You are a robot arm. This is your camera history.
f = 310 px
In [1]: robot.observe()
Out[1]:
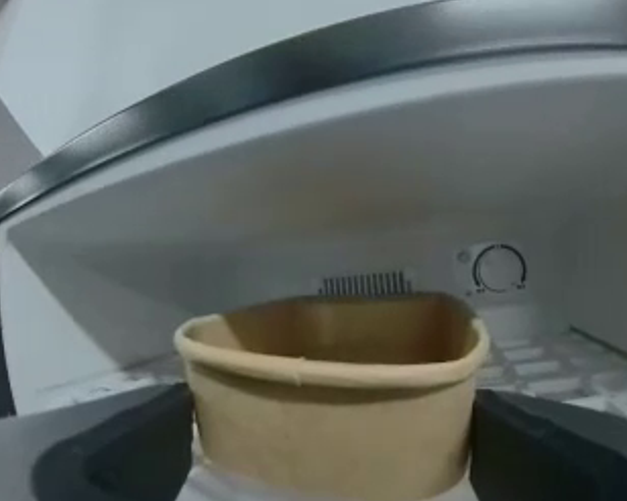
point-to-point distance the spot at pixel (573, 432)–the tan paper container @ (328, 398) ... 5.3 centimeters.
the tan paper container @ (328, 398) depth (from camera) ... 6.6 centimeters.
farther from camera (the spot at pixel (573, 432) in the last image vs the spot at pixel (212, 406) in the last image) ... The spot at pixel (212, 406) in the last image.
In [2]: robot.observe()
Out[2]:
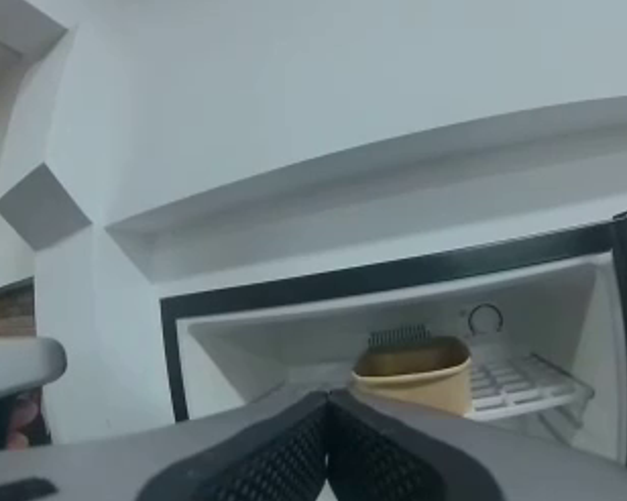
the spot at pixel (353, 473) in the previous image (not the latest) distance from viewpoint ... 6.5 centimeters.
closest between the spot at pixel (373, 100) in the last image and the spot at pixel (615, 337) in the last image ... The spot at pixel (615, 337) in the last image.
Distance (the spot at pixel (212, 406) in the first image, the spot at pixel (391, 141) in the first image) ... 9.2 centimeters.
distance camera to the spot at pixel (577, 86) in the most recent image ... 40.5 centimeters.
